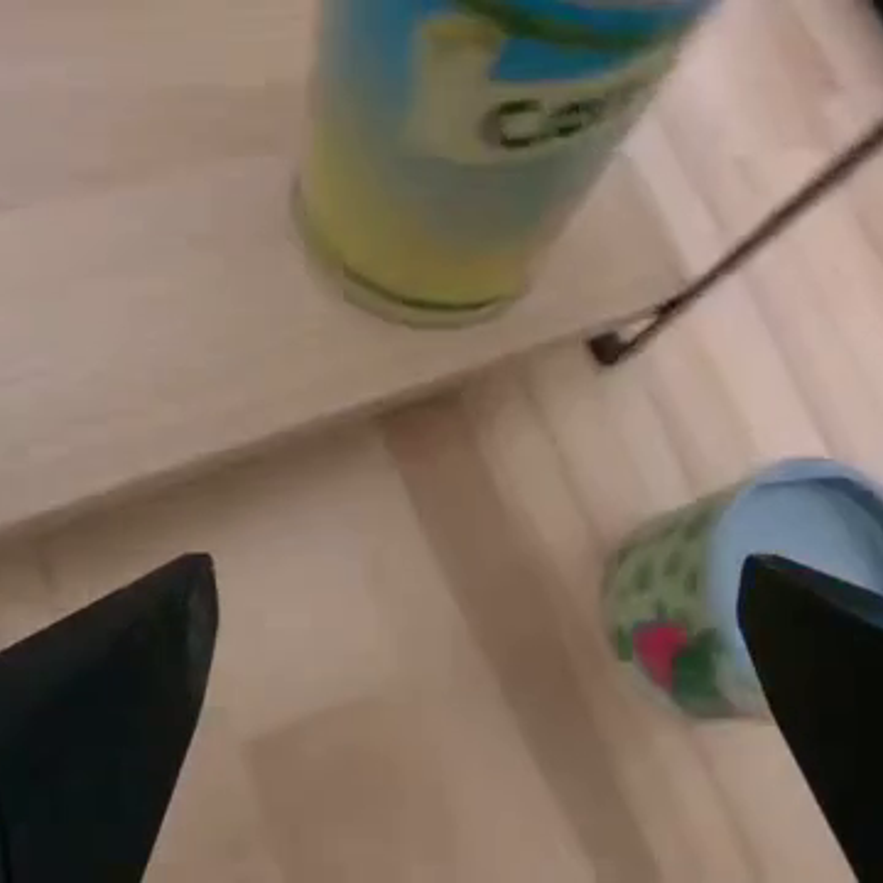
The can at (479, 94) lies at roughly 13.6 cm from the camera.
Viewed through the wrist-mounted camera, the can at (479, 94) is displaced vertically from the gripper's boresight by 6.4 cm up.
